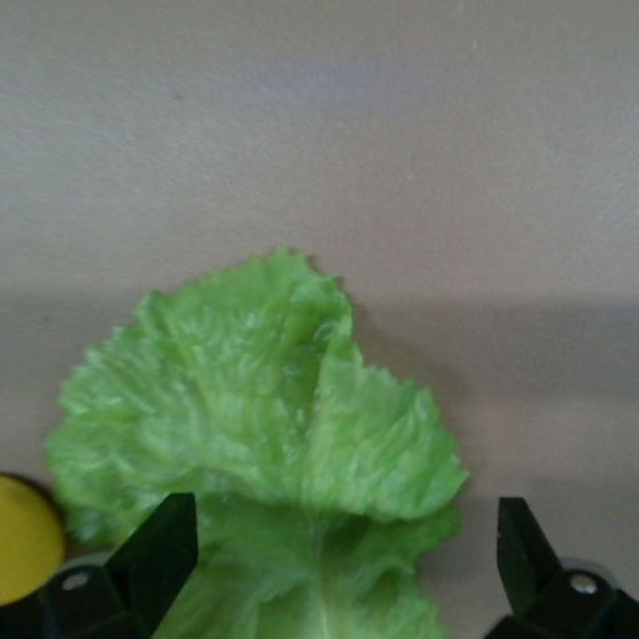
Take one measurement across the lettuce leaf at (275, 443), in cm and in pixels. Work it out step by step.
True size ≈ 12.2 cm
Opposite edges: (45, 443), (453, 443)
Apparent size = 453 - 45 = 408 px
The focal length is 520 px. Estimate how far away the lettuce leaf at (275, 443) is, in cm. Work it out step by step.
Depth = focal length * true size / apparent size = 520 * 12.2 / 408 = 15.5 cm
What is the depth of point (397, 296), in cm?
15.8
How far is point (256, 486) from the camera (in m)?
0.152
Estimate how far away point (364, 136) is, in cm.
15.2
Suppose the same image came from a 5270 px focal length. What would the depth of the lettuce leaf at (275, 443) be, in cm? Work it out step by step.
Depth = focal length * true size / apparent size = 5270 * 12.2 / 408 = 157.6 cm
